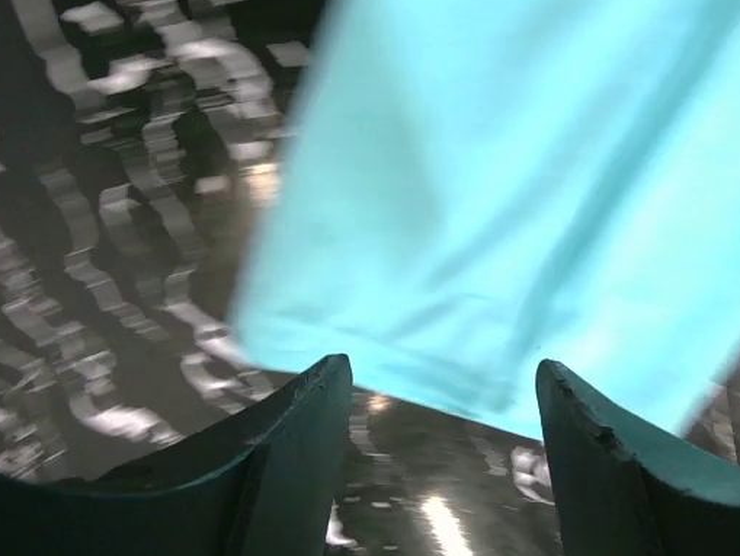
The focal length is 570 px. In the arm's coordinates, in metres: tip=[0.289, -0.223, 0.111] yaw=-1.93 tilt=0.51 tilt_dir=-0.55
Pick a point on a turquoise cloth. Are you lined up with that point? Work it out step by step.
Turquoise cloth: pixel (579, 155)
Going straight down, the gripper lands at: (420, 260)
Gap right in the image ≈ 0.063 m
Gap up in the image ≈ 0.045 m
Image right, in the arm's axes = (cos(yaw), sin(yaw)) = (cos(-1.93), sin(-1.93)) = (-0.352, -0.936)
Image up, in the arm's axes = (-sin(yaw), cos(yaw)) = (0.936, -0.352)
Move = gap right * image right + gap up * image up = 0.063 * (-0.352, -0.936) + 0.045 * (0.936, -0.352) = (0.020, -0.075) m
New position = tip + move = (0.289, -0.223) + (0.020, -0.075) = (0.309, -0.298) m
Distance to move = sqrt(0.020^2 + (-0.075)^2) = 0.078 m
Lined up (within 0.02 m)? 0.078 >= 0.02, so no
